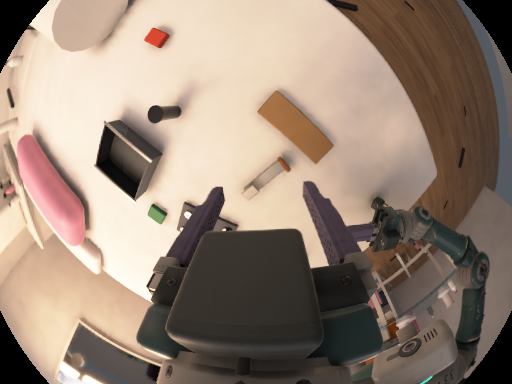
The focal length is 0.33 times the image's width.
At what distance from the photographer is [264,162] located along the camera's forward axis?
0.999 feet

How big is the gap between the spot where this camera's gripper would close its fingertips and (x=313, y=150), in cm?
16.1

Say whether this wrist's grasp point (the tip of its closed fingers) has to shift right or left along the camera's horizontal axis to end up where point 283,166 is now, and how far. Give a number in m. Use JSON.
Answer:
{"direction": "right", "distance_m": 0.039}

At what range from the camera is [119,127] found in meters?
0.244

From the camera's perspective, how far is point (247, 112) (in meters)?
0.264

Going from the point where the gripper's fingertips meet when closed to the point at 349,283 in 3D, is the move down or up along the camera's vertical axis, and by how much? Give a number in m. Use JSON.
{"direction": "down", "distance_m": 0.034}

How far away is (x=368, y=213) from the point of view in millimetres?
352

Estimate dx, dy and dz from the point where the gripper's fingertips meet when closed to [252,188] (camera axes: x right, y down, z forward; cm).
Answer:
(-1.3, -0.6, 13.8)

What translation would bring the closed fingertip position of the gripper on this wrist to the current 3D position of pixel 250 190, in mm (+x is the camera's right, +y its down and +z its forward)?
(-17, -2, 140)

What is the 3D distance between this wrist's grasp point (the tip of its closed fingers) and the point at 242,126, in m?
0.157

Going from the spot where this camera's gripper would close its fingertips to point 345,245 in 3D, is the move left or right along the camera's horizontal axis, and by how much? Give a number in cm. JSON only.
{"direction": "right", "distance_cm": 4.0}

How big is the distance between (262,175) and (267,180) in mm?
14

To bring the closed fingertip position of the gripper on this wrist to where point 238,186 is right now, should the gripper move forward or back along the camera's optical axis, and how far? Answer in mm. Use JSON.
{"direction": "forward", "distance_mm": 160}

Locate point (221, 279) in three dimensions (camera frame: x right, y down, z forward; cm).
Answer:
(-0.8, 2.0, 3.4)

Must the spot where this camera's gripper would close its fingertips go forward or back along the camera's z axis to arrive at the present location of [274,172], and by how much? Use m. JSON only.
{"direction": "forward", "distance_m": 0.136}

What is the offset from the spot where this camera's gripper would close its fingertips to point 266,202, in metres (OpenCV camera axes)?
(0.014, 0.022, 0.175)

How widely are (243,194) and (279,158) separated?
0.093 metres

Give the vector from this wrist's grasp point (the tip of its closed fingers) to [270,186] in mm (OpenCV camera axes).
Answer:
(21, -10, 158)

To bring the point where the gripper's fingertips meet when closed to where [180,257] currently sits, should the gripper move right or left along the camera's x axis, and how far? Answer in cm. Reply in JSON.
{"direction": "left", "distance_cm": 4.8}
